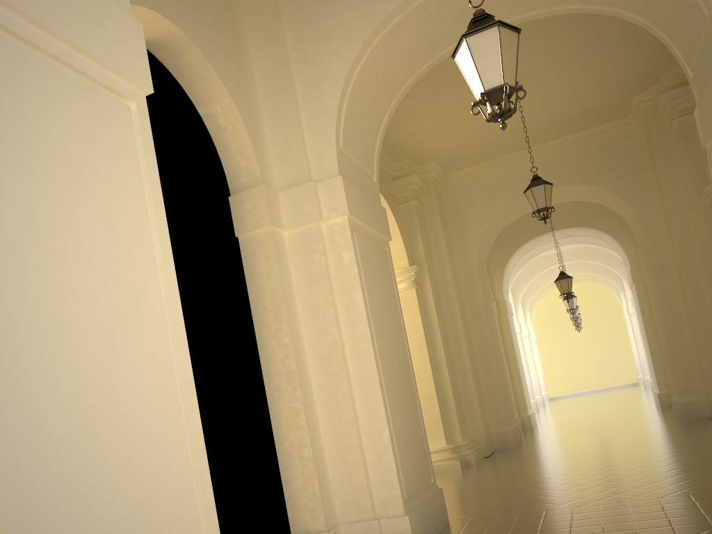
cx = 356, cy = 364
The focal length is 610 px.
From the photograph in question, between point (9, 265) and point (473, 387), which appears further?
point (473, 387)

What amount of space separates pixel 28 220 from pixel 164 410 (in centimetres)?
107

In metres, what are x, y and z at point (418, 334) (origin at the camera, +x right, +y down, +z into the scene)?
(1.31, -0.63, 12.68)

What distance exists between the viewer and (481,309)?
14323 mm

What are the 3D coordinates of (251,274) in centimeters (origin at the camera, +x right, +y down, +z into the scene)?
(-109, -93, 634)

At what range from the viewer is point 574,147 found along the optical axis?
44.4 ft

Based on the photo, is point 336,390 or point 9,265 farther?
point 336,390

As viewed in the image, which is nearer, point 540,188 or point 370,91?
point 370,91

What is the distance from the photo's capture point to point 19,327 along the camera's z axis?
2399 mm

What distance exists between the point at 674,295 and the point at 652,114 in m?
3.68

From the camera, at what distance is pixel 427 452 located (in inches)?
291

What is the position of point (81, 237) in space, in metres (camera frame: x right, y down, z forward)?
(-1.27, -0.58, 2.80)

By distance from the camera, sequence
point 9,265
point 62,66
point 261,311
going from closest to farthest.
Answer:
point 9,265
point 62,66
point 261,311

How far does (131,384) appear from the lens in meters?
2.91

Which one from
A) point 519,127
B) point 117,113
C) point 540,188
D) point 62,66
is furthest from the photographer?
point 519,127

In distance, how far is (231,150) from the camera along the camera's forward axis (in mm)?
6326

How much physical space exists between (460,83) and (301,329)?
6.23 metres

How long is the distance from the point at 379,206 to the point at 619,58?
6.10m

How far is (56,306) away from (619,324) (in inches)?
1550

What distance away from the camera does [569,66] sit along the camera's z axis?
33.9 ft

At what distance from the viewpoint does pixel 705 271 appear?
456 inches

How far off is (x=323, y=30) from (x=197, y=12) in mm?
1382

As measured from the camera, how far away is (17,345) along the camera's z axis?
2.37m
